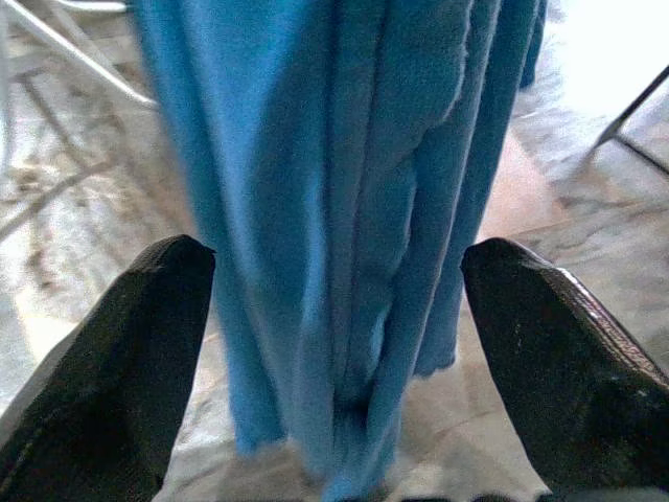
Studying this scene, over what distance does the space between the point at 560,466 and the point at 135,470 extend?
65 millimetres

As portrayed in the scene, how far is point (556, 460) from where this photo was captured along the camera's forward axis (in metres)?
0.067

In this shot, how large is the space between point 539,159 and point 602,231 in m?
0.210

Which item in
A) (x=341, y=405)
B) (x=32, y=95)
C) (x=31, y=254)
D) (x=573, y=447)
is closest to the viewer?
(x=573, y=447)

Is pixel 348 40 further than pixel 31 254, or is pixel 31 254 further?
pixel 31 254

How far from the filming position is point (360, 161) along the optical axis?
0.080 m

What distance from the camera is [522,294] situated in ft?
0.247

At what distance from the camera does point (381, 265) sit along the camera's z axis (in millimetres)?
97

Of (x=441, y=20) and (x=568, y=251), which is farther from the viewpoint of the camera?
(x=568, y=251)

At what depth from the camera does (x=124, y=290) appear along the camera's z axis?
0.070m

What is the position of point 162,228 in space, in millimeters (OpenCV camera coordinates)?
(-338, -36, 821)

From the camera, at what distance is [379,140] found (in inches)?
3.09

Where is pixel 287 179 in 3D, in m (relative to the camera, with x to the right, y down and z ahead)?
(-0.009, -0.013, 0.083)

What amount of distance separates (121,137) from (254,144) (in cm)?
97.2

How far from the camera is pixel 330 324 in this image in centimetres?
10.4

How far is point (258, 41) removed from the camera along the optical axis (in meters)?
0.070

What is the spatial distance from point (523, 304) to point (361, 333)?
0.045 m

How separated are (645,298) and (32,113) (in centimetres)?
133.8

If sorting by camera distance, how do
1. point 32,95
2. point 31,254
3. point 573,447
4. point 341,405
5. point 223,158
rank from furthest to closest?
1. point 32,95
2. point 31,254
3. point 341,405
4. point 223,158
5. point 573,447

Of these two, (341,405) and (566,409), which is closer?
(566,409)

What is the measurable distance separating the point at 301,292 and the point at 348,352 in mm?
26

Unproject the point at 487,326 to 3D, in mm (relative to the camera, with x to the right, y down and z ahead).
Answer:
(31, 16, 87)

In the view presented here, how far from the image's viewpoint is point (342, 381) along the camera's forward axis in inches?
4.73
